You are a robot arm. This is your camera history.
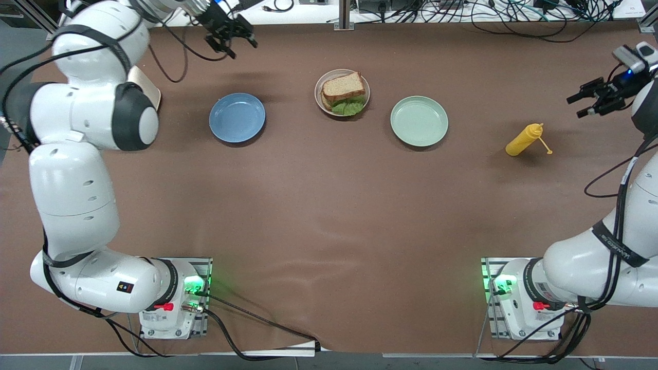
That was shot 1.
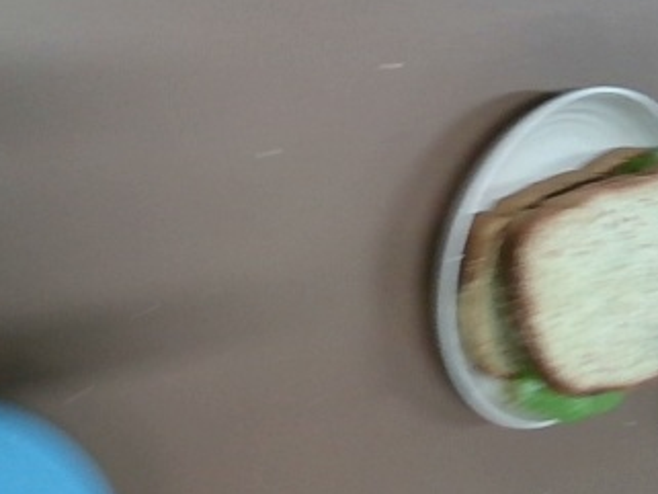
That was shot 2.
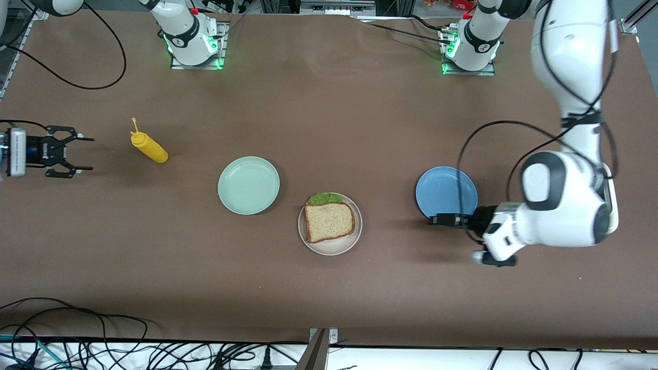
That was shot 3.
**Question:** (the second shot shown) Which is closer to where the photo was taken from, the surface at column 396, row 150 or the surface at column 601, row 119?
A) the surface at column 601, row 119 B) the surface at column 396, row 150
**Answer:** B

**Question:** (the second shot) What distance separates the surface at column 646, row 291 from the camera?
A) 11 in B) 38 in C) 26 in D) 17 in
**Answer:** D

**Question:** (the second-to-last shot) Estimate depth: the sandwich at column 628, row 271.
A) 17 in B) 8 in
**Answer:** A

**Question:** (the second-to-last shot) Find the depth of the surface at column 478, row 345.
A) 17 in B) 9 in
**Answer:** A

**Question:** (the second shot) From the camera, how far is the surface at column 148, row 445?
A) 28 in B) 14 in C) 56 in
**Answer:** B

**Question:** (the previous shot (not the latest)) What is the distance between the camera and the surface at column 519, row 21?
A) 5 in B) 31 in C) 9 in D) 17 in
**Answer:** D

